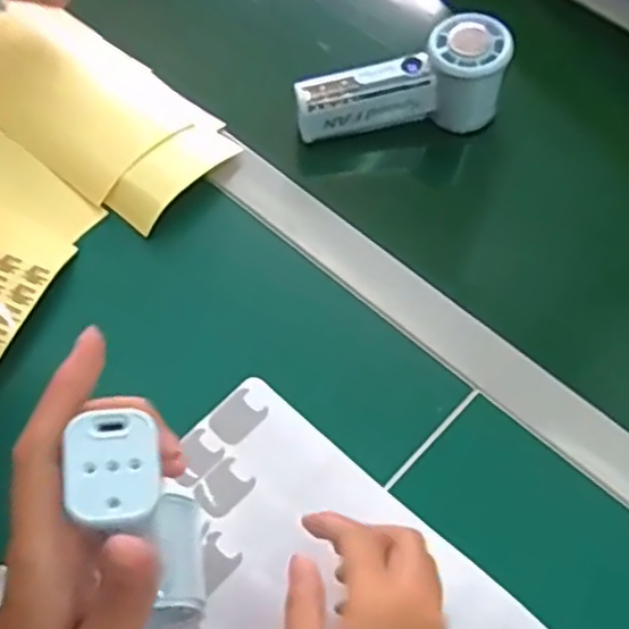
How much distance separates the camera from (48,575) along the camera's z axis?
21.7cm

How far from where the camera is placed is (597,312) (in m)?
0.78

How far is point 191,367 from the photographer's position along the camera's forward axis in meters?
0.53

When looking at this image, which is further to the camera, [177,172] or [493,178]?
[493,178]

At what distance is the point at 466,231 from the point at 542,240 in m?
0.09

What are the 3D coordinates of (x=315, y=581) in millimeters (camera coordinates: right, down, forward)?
(0, 127, 317)

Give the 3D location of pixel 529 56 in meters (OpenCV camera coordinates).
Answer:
(0.220, -0.259, 0.768)

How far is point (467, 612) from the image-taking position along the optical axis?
35.8cm

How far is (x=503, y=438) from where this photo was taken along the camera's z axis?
16.91 inches

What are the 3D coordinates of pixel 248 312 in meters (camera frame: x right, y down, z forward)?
(-0.050, 0.001, 0.539)

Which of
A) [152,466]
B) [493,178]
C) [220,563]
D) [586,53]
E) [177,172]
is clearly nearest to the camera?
[152,466]

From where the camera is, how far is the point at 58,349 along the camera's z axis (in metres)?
0.48

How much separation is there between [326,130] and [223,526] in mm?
306

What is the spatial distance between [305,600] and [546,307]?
1.920 feet

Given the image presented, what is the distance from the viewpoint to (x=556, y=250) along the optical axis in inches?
31.54

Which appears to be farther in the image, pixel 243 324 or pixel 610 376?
pixel 610 376

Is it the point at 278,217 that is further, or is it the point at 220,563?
the point at 278,217

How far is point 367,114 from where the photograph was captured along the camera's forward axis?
1.795 ft

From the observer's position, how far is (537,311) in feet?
2.68

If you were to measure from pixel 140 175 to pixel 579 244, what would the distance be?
494 mm

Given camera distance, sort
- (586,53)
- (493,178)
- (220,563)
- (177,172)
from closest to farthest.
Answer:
(220,563) → (177,172) → (586,53) → (493,178)

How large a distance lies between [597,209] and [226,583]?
0.59m

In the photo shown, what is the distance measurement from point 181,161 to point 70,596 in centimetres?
35.8
